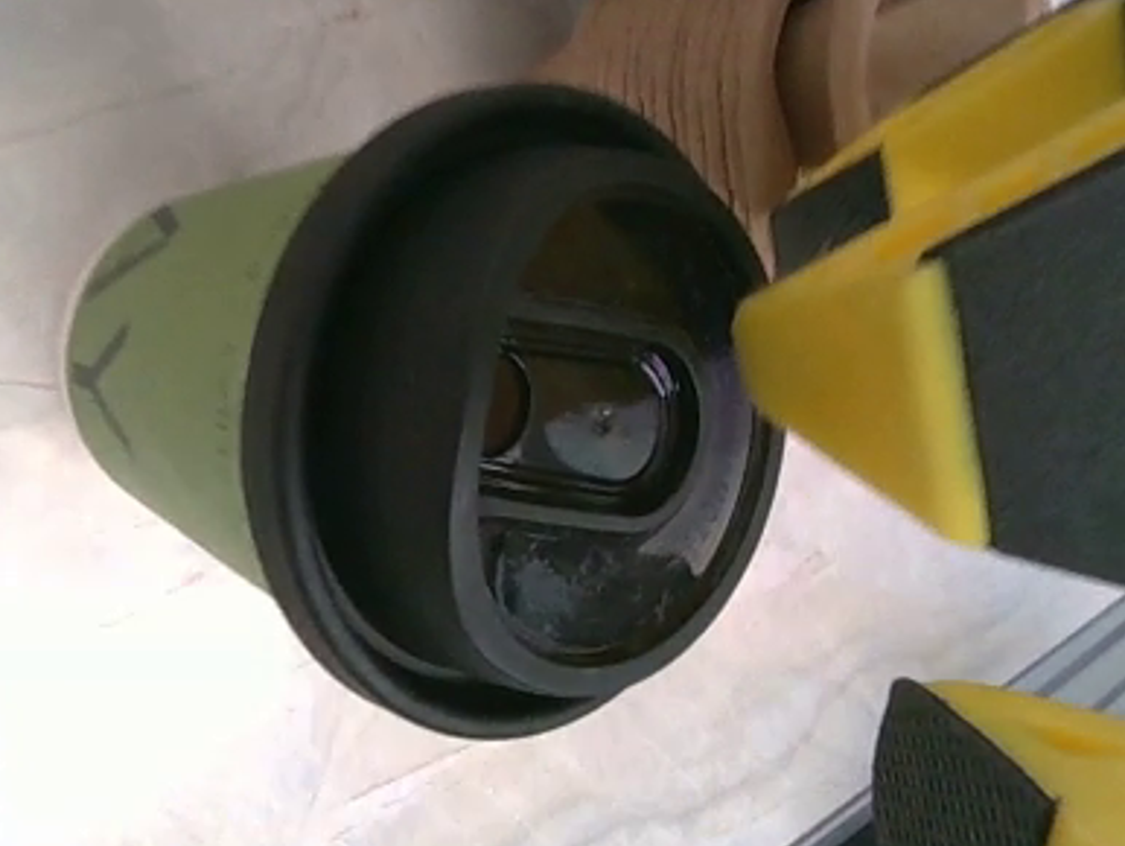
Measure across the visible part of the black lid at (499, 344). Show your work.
Actual size ≈ 8.3 cm
Edge pixels: (476, 94), (536, 730)
Size in the image = √((536 - 476)² + (730 - 94)²) = 639 px
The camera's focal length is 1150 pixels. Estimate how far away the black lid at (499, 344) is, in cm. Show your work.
Distance = focal length · actual size / size in the image = 1150 · 8.3 / 639 = 14.9 cm
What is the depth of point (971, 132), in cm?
17.7
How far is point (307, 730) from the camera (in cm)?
26.6
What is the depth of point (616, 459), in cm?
14.8
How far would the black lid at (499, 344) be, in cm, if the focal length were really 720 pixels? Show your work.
Distance = focal length · actual size / size in the image = 720 · 8.3 / 639 = 9.4 cm
